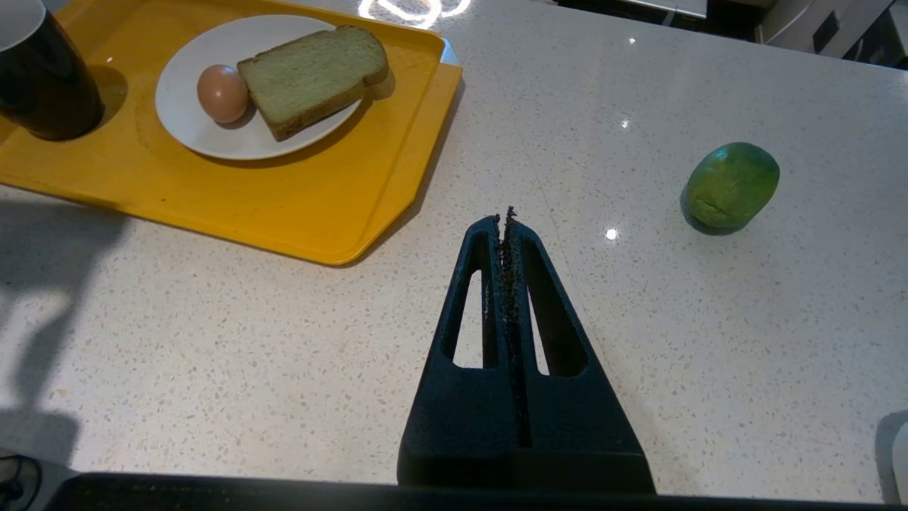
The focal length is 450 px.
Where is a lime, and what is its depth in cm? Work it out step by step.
Position in the image: (733, 184)
Opposite edges: (701, 160), (756, 215)
Apparent size = sqrt((756 - 701)**2 + (215 - 160)**2) = 78 px
Physical size ~ 5.9 cm
Depth = focal length * physical size / apparent size = 450 * 5.9 / 78 = 34.0 cm
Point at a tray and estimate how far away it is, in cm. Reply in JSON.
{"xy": [284, 206], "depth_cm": 37.8}
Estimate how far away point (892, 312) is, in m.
0.355
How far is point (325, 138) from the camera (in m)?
0.414
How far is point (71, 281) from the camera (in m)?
0.345
